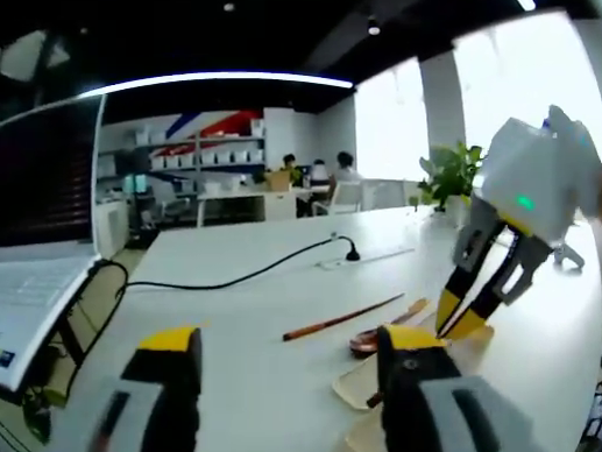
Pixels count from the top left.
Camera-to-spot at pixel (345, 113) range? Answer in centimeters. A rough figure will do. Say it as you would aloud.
four hundred fifty-six centimetres

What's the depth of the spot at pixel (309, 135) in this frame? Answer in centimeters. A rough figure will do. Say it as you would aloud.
five hundred forty-one centimetres

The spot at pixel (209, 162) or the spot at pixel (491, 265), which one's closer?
the spot at pixel (491, 265)

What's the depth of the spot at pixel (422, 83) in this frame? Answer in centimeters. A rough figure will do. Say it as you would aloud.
two hundred fifty-nine centimetres

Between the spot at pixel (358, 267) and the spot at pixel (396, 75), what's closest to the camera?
the spot at pixel (358, 267)

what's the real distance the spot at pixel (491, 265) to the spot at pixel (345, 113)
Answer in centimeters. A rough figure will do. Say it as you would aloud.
four hundred seventy-five centimetres

